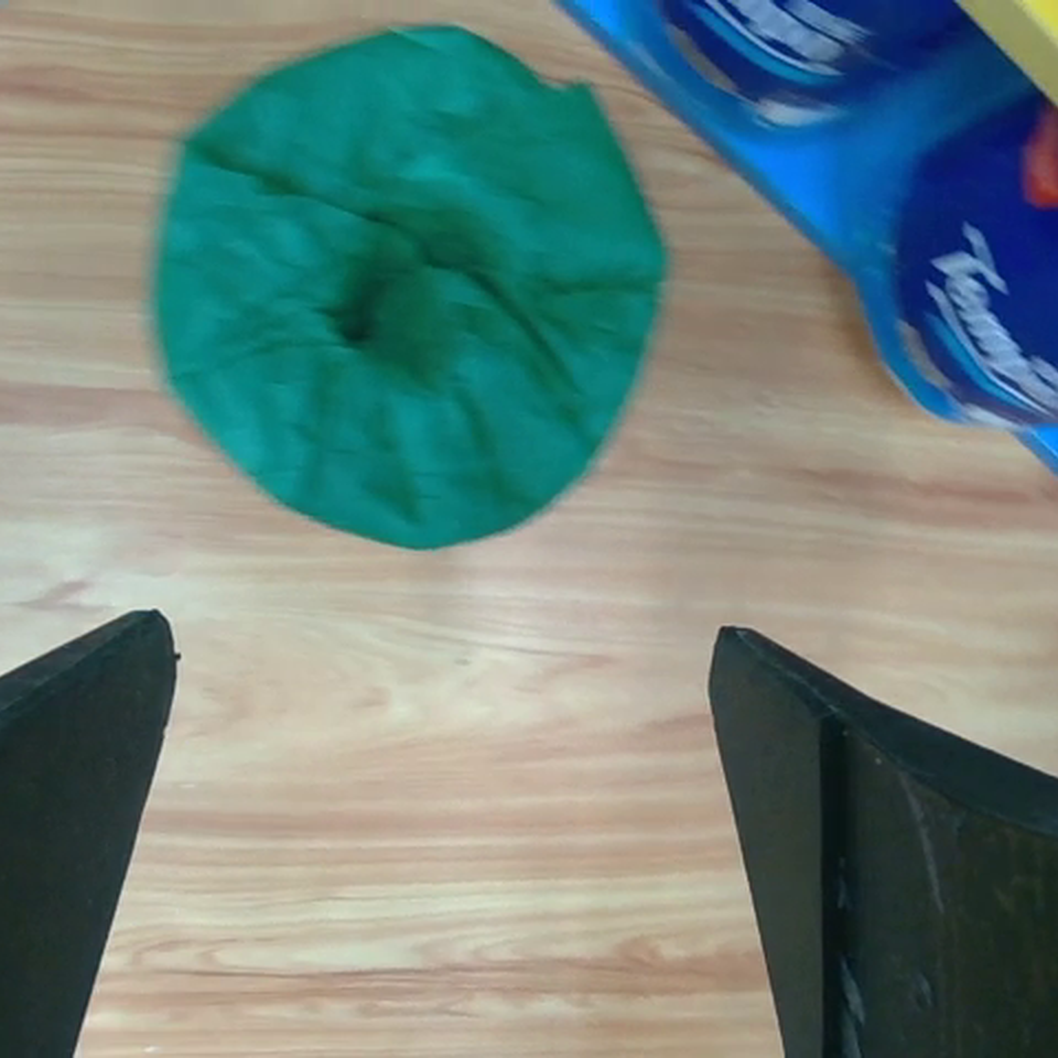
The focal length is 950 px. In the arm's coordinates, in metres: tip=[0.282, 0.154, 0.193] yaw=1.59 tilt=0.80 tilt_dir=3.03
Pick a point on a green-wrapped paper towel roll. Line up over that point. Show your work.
Green-wrapped paper towel roll: pixel (417, 254)
Going straight down, the gripper lands at: (398, 531)
Gap right in the picture ≈ 0.001 m
Gap up in the picture ≈ 0.072 m
Picture right, in the arm's axes = (cos(yaw), sin(yaw)) = (cos(1.59), sin(1.59)) = (-0.019, 1.000)
Picture up, in the arm's axes = (-sin(yaw), cos(yaw)) = (-1.000, -0.019)
Move = gap right × picture right + gap up × picture up = 0.001 × (-0.019, 1.000) + 0.072 × (-1.000, -0.019) = (-0.072, 0.000) m
New position = tip + move = (0.282, 0.154) + (-0.072, 0.000) = (0.210, 0.154) m
Length of the move = √((-0.072)² + 0.000²) = 0.072 m
Lined up to begin with (within 0.02 m)? 0.072 ≥ 0.02, so no
